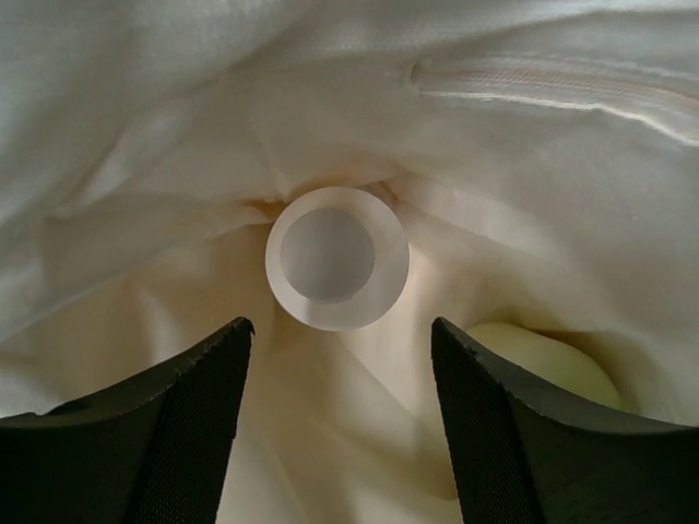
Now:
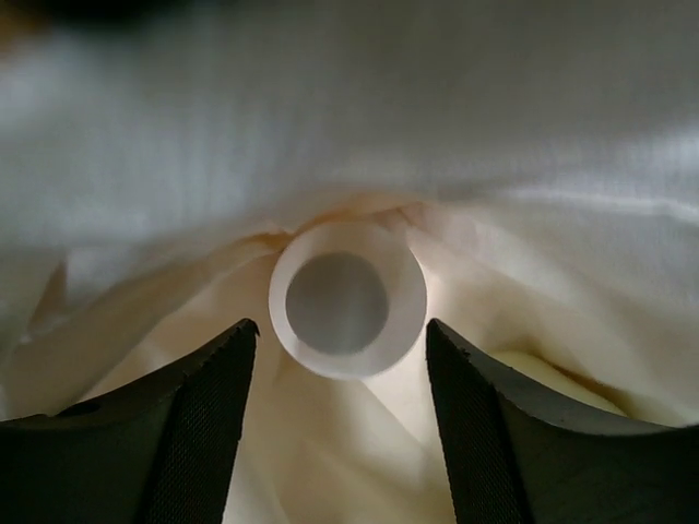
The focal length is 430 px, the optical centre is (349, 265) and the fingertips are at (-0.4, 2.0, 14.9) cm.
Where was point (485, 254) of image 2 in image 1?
[470, 221]
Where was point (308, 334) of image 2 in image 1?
[302, 285]
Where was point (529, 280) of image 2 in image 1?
[512, 244]
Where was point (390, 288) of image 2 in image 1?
[377, 247]
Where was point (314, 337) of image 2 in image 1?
[306, 288]
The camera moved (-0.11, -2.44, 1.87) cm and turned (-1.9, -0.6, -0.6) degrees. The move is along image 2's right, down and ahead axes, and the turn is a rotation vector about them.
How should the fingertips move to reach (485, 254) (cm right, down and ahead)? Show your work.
In image 1: (470, 221)
Lens distortion: small
Corrected for the turn = (470, 221) rotated by (1.9, 0.6, 0.6) degrees = (476, 208)
Shift in y = 208 - 254 = -46 px
Pixels from centre = 208 - 265 = -57 px
Depth = (focal length · move down - pixels from centre · move ahead) / shift = (430 · (-2.44) - (-57) · 1.87) / (-46) = (-1049.2 - (-106.59)) / (-46) = -942.61 / (-46) = 20.5 cm
Right of the camera = (x - centre x) · depth / focal length = (485 - 349) · 20.5 / 430 = 6.5 cm
Down from the camera = (y - centre y) · depth / focal length = (254 - 265) · 20.5 / 430 = -0.5 cm
From the fingertips = (right, down, depth) - fingertips = (6.5, -0.5, 20.5) - (-0.4, 2.0, 14.9) = (6.9, -2.5, 5.6) cm
Would closing now pinch that exact spot? no
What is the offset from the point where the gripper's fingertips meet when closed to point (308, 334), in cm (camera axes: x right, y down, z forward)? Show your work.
In image 1: (302, 285)
Lens distortion: small
Corrected for the turn = (302, 285) rotated by (1.9, 0.6, 0.6) degrees = (306, 270)
Shift in y = 270 - 334 = -64 px
Pixels from centre = 270 - 265 = 5 px
Depth = (focal length · move down - pixels from centre · move ahead) / shift = (430 · (-2.44) - 5 · 1.87) / (-64) = (-1049.2 - 9.35) / (-64) = -1058.55 / (-64) = 16.5 cm
Right of the camera = (x - centre x) · depth / focal length = (308 - 349) · 16.5 / 430 = -1.6 cm
Down from the camera = (y - centre y) · depth / focal length = (334 - 265) · 16.5 / 430 = 2.6 cm
From the fingertips = (right, down, depth) - fingertips = (-1.6, 2.6, 16.5) - (-0.4, 2.0, 14.9) = (-1.2, 0.6, 1.6) cm
Would closing now pinch that exact spot? maybe
